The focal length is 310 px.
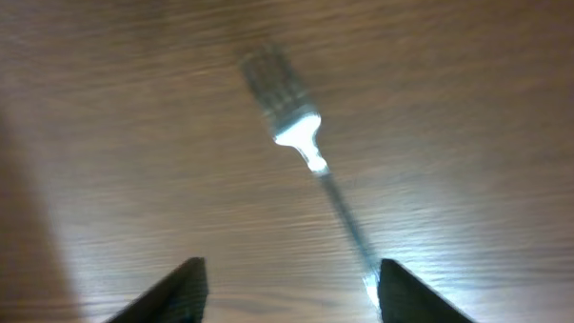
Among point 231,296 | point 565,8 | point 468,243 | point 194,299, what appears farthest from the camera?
point 231,296

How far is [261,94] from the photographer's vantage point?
18.1 cm

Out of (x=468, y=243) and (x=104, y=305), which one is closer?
(x=468, y=243)

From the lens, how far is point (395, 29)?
168mm

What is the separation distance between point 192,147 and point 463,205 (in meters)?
0.173

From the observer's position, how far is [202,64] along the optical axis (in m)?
0.179

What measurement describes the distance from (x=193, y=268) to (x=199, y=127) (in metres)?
0.119

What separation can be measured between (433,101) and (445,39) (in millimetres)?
34

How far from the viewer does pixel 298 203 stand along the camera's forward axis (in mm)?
198

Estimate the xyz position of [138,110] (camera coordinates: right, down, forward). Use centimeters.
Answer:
(-9.0, -3.1, 18.8)

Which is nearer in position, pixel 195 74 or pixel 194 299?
pixel 194 299

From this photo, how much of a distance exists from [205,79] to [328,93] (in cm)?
7.3

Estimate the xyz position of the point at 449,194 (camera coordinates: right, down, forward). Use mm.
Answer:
(101, 21, 191)

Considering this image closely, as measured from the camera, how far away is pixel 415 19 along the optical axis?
16.6cm

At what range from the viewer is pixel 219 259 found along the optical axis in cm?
21.2

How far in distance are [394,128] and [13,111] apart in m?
0.235

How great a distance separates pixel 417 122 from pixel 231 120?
0.110 metres

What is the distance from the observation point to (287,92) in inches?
7.10

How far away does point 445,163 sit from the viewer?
186mm

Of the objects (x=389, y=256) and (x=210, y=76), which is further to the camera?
(x=389, y=256)

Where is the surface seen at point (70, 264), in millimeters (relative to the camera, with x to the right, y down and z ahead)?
(-155, 74, 220)

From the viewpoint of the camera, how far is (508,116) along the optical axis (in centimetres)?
17.7

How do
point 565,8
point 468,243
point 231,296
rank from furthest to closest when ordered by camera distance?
point 231,296 → point 468,243 → point 565,8
